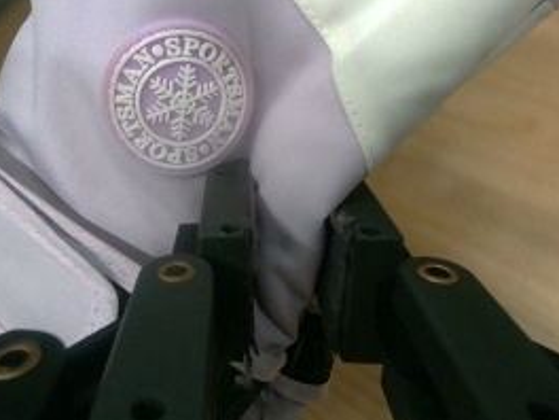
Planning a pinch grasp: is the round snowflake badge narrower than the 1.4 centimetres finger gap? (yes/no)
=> No.
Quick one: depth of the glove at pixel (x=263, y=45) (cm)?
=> 8.9 centimetres.
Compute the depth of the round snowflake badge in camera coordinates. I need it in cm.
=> 8.6 centimetres.
